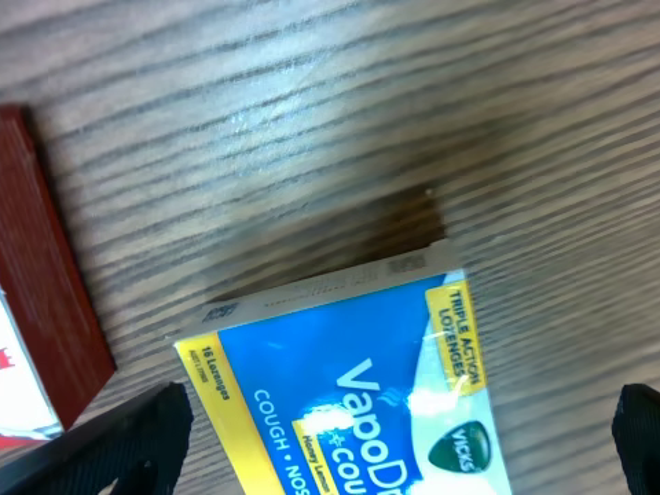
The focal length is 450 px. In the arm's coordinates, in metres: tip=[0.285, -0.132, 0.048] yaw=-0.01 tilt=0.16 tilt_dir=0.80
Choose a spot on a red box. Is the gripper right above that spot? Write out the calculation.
Red box: at (37, 366)
Going straight down, the gripper lands at: (388, 366)
Offset right in the image ≈ -0.091 m
Offset up in the image ≈ -0.004 m
Image right, in the arm's axes = (cos(yaw), sin(yaw)) = (cos(-0.01), sin(-0.01)) = (1.000, -0.010)
Image up, in the arm's axes = (-sin(yaw), cos(yaw)) = (0.010, 1.000)
Move = offset right × image right + offset up × image up = -0.091 × (1.000, -0.010) + (-0.004) × (0.010, 1.000) = (-0.091, -0.003) m
Goal = tip + move = (0.285, -0.132) + (-0.091, -0.003) = (0.194, -0.135) m
Distance to move = √((-0.091)² + (-0.003)²) = 0.091 m
Lined up (within 0.02 m)? 0.091 ≥ 0.02, so no
